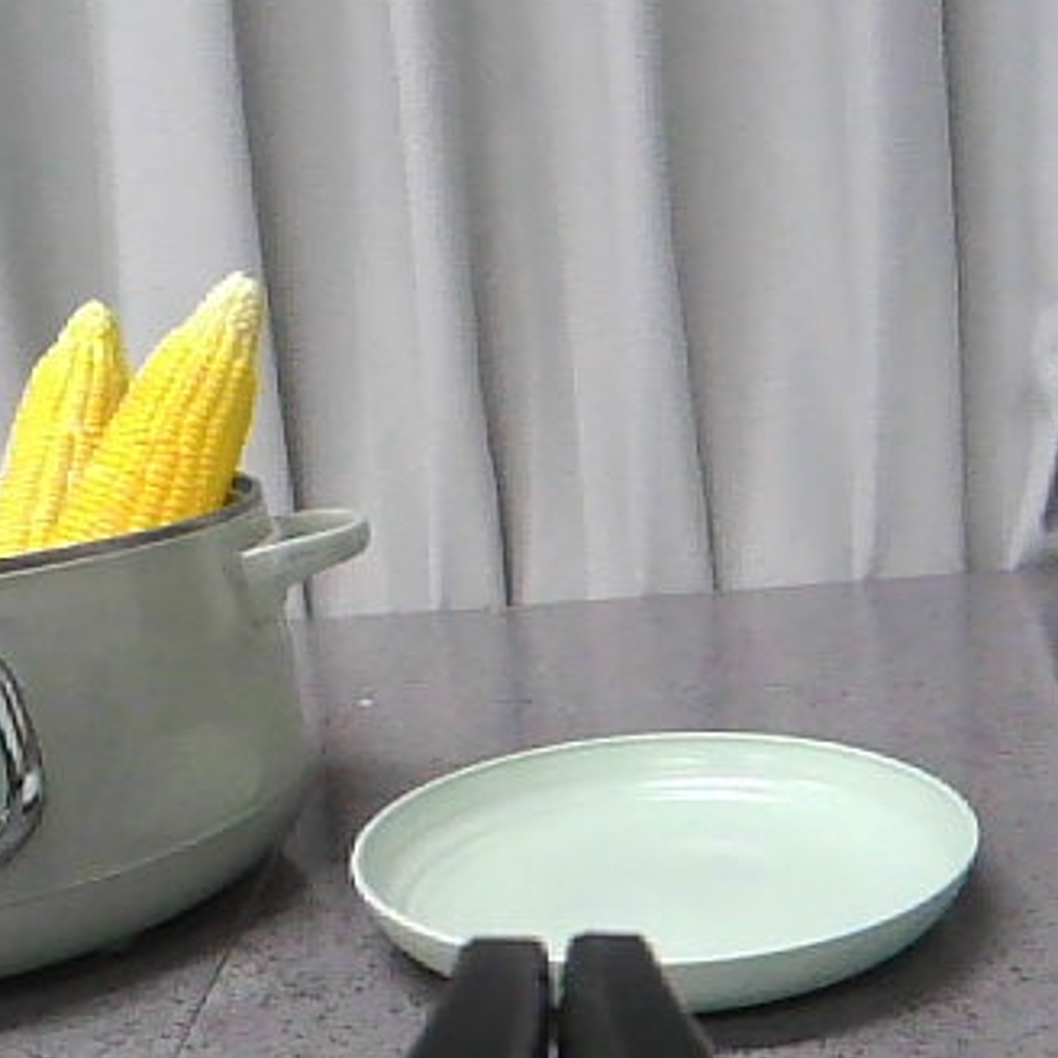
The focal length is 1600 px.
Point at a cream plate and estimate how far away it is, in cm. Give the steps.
Location: (775, 862)
Opposite edges: (353, 872), (966, 872)
Size in pixels = 966 − 353 = 613 px
Actual size ≈ 19.0 cm
Depth = focal length × actual size / size in pixels = 1600 × 19.0 / 613 = 49.6 cm
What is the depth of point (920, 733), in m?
0.69
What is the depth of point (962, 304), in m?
0.96
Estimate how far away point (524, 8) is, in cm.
92.9
